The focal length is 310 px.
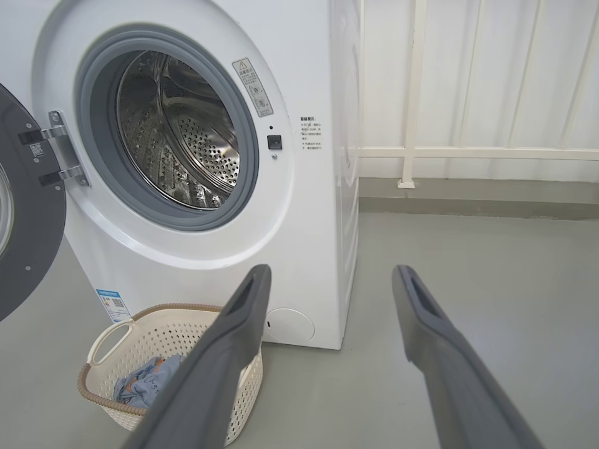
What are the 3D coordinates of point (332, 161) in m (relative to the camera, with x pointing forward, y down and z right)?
(0.441, -0.090, 0.047)

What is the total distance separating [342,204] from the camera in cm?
52.7

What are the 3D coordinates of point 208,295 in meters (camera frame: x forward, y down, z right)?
(0.635, 0.141, -0.181)

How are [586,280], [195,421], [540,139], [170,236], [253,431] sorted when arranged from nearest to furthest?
[195,421]
[253,431]
[170,236]
[586,280]
[540,139]

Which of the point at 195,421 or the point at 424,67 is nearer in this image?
the point at 195,421

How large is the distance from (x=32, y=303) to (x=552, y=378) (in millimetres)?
1272

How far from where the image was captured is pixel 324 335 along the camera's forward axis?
2.006 feet

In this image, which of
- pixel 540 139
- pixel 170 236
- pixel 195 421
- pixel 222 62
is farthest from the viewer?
pixel 540 139

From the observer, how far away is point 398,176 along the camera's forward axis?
1.335 metres

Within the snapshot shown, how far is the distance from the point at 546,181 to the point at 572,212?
0.212 m

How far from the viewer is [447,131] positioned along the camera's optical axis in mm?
1186

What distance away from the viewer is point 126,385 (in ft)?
1.850

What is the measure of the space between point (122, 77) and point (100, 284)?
0.435 metres

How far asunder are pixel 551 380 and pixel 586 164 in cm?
102.8

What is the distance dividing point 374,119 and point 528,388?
1.014m

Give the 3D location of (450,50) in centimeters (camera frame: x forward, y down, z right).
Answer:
(105.7, -61.7, 53.4)

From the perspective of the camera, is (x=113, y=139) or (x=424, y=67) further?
(x=424, y=67)

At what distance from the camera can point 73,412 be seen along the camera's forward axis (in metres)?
0.590

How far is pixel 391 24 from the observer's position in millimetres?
1064

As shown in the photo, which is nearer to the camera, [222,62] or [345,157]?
[222,62]

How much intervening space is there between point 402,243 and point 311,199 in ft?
2.082

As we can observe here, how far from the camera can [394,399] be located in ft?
1.796

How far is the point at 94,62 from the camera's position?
46.6 centimetres
